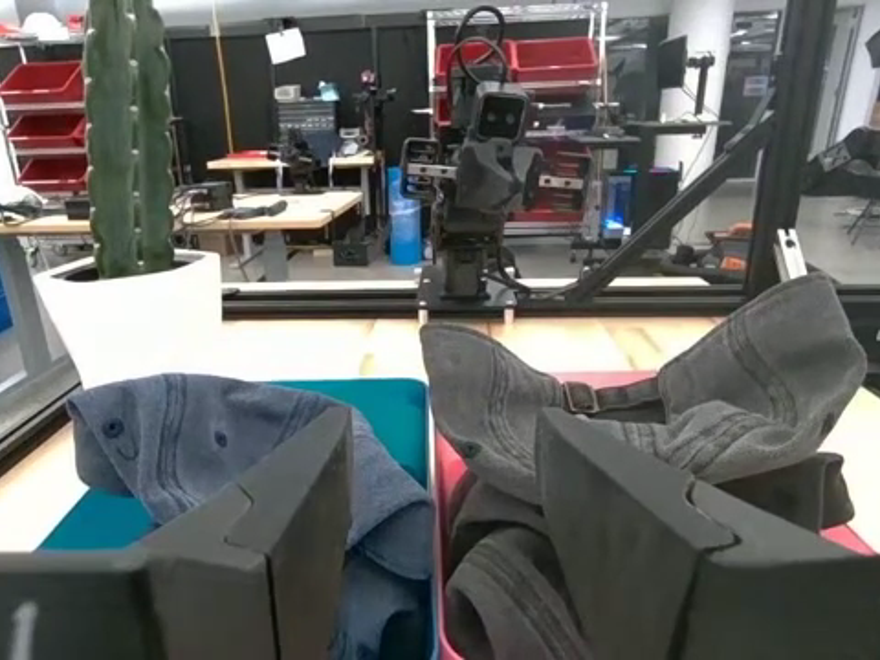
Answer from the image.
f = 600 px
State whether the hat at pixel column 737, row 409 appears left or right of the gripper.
Right.

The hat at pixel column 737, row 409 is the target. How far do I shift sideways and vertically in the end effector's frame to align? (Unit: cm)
Right by 13.1 centimetres and down by 5.6 centimetres.

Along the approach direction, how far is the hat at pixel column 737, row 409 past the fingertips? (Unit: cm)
12.1 centimetres.

